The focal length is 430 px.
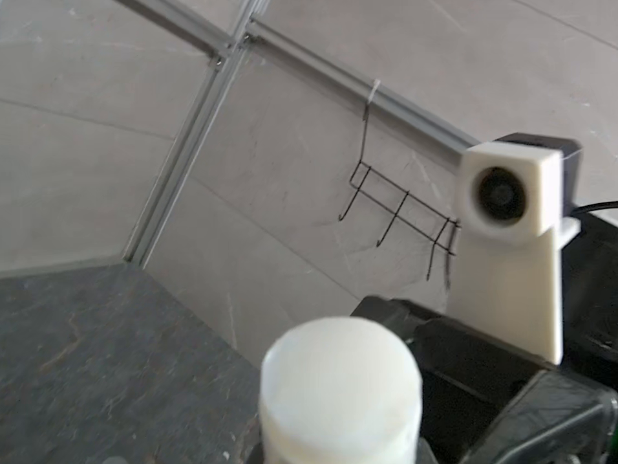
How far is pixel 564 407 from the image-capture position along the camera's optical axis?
5.20 inches

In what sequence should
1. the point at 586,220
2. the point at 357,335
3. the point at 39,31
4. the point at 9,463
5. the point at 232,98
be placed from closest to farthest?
the point at 357,335 → the point at 586,220 → the point at 9,463 → the point at 39,31 → the point at 232,98

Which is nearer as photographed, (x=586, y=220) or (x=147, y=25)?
(x=586, y=220)

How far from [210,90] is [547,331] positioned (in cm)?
76.0

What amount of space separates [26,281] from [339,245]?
468 mm

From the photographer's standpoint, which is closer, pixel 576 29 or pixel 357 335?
pixel 357 335

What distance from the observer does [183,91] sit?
78.4cm

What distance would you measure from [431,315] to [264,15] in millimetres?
739

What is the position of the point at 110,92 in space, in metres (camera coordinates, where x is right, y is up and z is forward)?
(-0.292, 0.194, 0.665)

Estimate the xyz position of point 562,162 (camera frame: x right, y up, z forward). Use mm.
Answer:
(89, 23, 145)

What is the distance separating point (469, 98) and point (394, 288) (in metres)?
0.309

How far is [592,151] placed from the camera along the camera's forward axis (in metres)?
0.593

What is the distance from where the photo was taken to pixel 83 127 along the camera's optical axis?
66.0 cm

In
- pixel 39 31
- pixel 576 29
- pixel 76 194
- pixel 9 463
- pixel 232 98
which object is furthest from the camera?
pixel 232 98

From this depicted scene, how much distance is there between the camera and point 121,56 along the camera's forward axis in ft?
2.122

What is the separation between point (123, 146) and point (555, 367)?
72.8 centimetres

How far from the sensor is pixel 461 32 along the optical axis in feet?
2.166

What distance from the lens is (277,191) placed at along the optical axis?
794 mm

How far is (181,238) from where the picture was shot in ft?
2.884

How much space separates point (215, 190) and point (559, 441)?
77.4 centimetres

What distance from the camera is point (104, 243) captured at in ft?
2.682

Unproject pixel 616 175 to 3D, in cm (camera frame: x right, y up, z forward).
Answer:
(43.8, 7.6, 58.2)

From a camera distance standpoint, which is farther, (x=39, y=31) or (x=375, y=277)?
(x=375, y=277)
